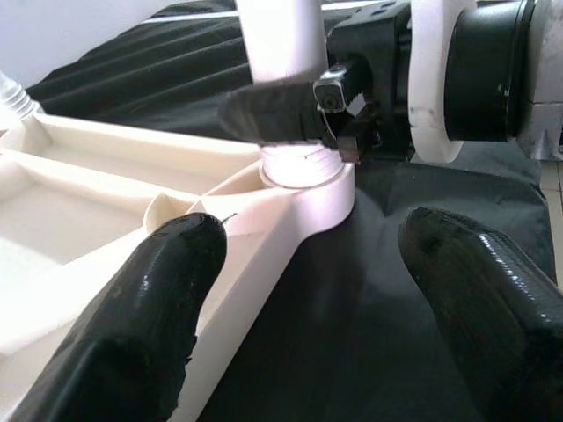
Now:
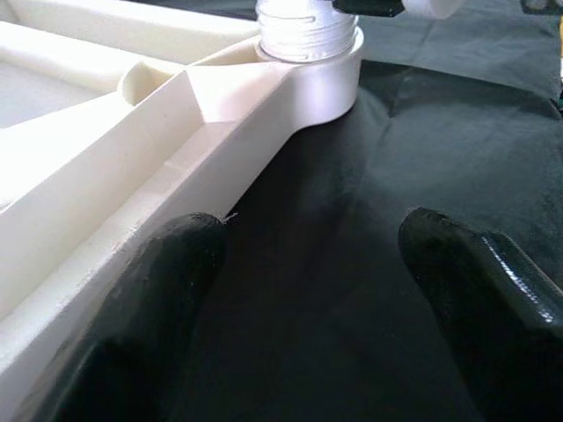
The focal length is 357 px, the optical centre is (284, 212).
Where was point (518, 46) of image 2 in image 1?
hidden
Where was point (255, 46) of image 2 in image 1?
[259, 170]
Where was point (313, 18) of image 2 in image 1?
[307, 149]
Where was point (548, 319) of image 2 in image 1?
on the gripper
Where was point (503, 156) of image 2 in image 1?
hidden
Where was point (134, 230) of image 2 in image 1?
hidden
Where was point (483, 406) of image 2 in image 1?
on the gripper
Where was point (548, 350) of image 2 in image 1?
on the gripper
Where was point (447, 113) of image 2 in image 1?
[438, 206]
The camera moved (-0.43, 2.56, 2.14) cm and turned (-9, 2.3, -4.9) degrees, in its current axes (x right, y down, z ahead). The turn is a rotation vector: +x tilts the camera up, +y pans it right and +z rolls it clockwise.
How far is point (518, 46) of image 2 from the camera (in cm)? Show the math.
Same point in image 1: hidden, so can't triangulate
Estimated depth: about 24.4 cm
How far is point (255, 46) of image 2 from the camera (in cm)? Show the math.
Same point in image 1: (259, 170)
Lens distortion: small
Without the rotation = (259, 170) rotated by (9, -2.3, 4.9) degrees = (250, 109)
Disparity in y = 109 - 46 = 63 px
Pixels from centre = 109 - 212 = -103 px
Depth = (focal length * move down - pixels from centre * move ahead) / disparity = (357 * 2.56 - (-103) * 2.14) / 63 = (913.92 - (-220.42)) / 63 = 1134.34 / 63 = 18.0 cm
